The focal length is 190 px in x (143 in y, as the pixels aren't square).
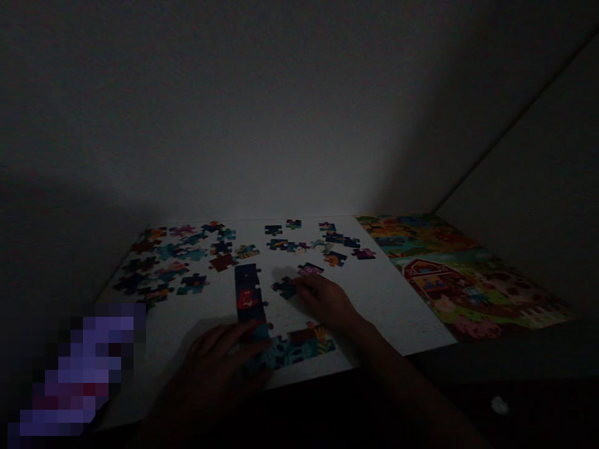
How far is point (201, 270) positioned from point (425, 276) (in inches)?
19.52

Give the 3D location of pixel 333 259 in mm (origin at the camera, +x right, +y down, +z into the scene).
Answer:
(82, 111, 461)

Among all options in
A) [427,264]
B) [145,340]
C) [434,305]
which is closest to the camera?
[145,340]

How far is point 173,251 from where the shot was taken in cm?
45.4

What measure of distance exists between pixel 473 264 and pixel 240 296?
0.578 m

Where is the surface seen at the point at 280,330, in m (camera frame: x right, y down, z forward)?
(-0.031, 0.228, 0.314)

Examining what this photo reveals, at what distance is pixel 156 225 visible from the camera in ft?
1.728

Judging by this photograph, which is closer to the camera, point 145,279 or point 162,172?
point 145,279

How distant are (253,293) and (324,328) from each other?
0.487ft

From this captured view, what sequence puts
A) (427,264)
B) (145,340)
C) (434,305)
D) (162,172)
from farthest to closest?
(162,172), (427,264), (434,305), (145,340)

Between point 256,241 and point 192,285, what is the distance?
18.2 cm

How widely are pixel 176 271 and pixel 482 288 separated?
66.6 centimetres

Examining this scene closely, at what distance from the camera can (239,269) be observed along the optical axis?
1.372ft

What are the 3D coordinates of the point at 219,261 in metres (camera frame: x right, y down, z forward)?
(-0.177, 0.109, 0.436)

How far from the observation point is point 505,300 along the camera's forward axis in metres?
0.399

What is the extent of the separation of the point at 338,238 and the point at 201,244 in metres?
0.348

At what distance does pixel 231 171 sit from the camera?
564mm

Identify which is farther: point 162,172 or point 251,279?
point 162,172

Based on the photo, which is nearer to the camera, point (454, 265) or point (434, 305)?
point (434, 305)

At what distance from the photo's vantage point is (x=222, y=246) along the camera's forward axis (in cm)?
47.4

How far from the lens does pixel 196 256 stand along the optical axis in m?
0.444

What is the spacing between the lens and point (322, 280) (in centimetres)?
33.8

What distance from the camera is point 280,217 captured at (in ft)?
1.987
